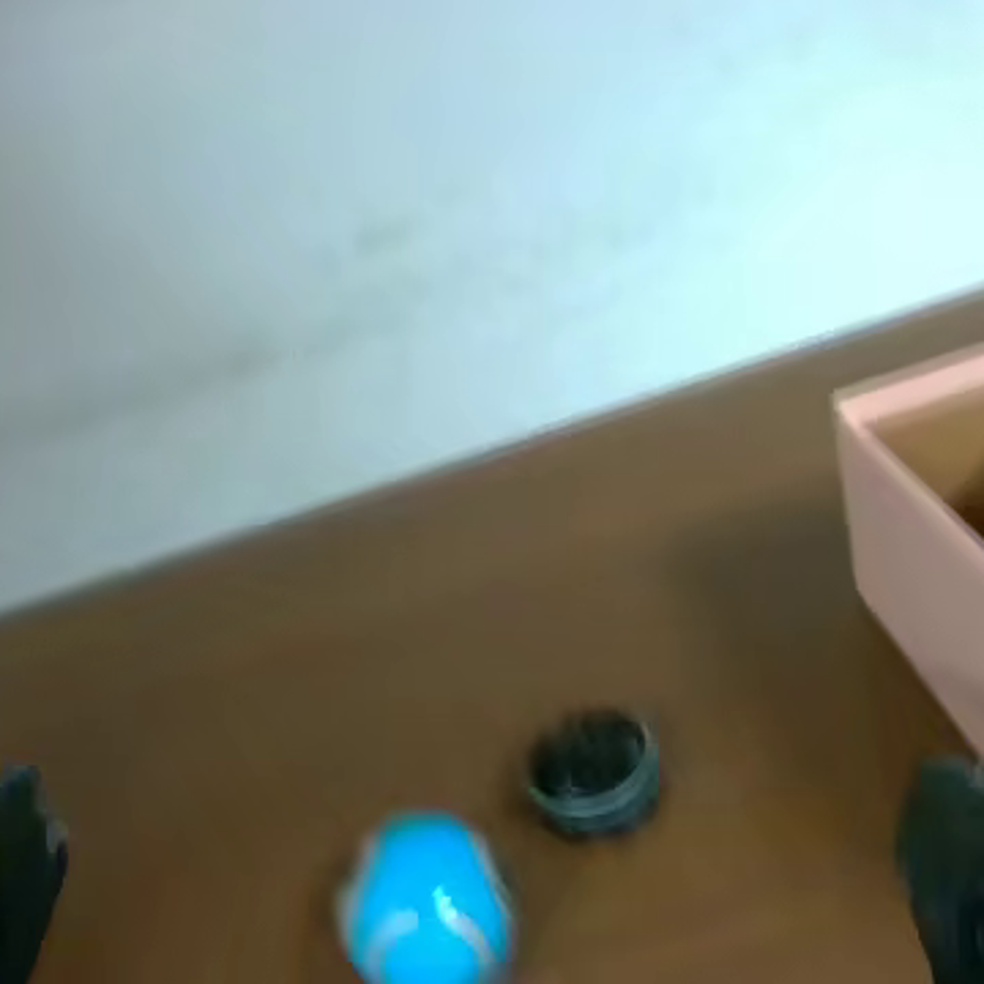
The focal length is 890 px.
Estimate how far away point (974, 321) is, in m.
0.577
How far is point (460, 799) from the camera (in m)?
0.389
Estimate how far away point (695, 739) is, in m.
0.374
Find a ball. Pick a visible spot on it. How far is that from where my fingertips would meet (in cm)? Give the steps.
Where the fingertips would meet: pixel (476, 807), depth: about 9.5 cm
Ball: pixel (425, 925), depth: about 28.7 cm
Forward = object depth - fingertip depth = 28.7 - 9.5 = 19.2 cm
Right of the fingertips: about -1.9 cm
Down from the fingertips: about 10.7 cm
Straight-line distance = sqrt(forward^2 + right^2 + down^2) = sqrt(19.2^2 + (-1.9)^2 + 10.7^2) = 22.1 cm
